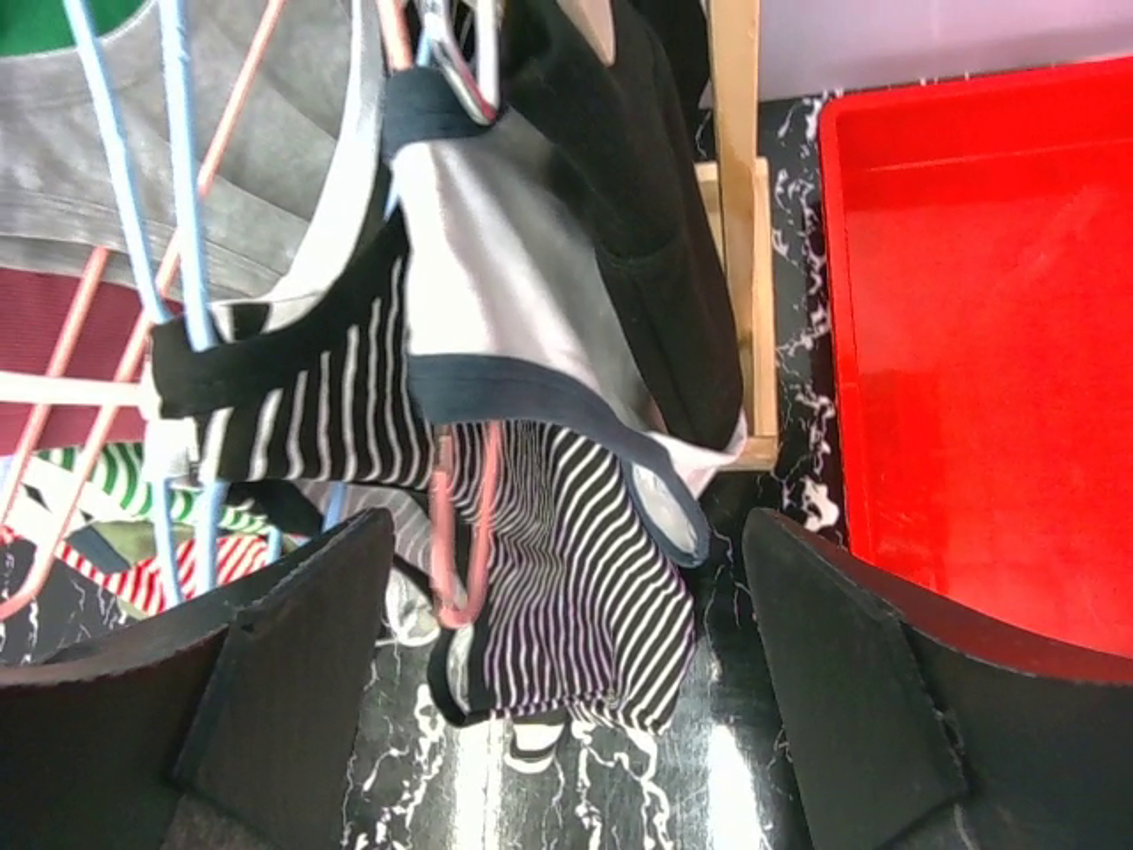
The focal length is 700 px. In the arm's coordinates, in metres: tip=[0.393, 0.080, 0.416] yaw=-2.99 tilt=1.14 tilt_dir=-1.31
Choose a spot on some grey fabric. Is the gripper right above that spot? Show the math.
Grey fabric: pixel (57, 199)
Going straight down, the gripper lands at: (682, 581)
Gap right in the picture ≈ -0.180 m
Gap up in the picture ≈ 0.118 m
Picture right, in the arm's axes = (cos(yaw), sin(yaw)) = (cos(-2.99), sin(-2.99)) = (-0.989, -0.151)
Picture up, in the arm's axes = (-sin(yaw), cos(yaw)) = (0.151, -0.989)
Move = gap right * picture right + gap up * picture up = -0.180 * (-0.989, -0.151) + 0.118 * (0.151, -0.989) = (0.196, -0.090) m
Target = tip + move = (0.393, 0.080) + (0.196, -0.090) = (0.589, -0.010) m
Distance to move = sqrt(0.196^2 + (-0.090)^2) = 0.216 m
Lined up (within 0.02 m)? 0.216 >= 0.02, so no
